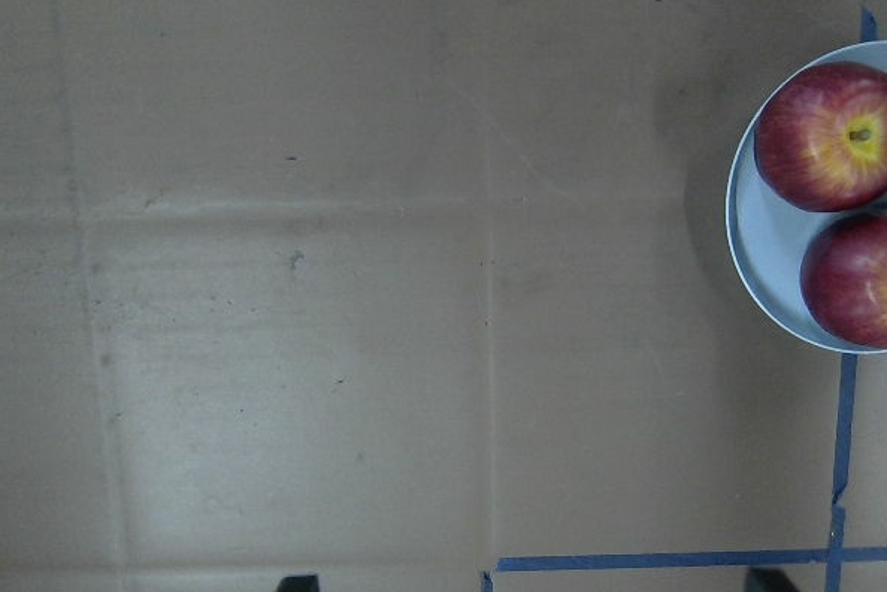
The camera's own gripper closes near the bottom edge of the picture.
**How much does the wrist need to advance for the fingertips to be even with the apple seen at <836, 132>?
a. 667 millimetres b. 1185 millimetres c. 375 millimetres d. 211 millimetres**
d

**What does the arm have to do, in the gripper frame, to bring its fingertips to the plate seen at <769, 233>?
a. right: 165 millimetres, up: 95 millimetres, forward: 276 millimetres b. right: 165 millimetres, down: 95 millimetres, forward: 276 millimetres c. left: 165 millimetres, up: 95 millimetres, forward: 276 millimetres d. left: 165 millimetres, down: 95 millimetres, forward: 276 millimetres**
a

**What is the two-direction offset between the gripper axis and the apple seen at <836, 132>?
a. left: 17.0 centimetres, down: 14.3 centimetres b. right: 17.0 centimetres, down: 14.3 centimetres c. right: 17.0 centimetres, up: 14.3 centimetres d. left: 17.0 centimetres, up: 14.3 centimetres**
c

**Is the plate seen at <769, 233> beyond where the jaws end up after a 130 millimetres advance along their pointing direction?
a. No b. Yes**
b

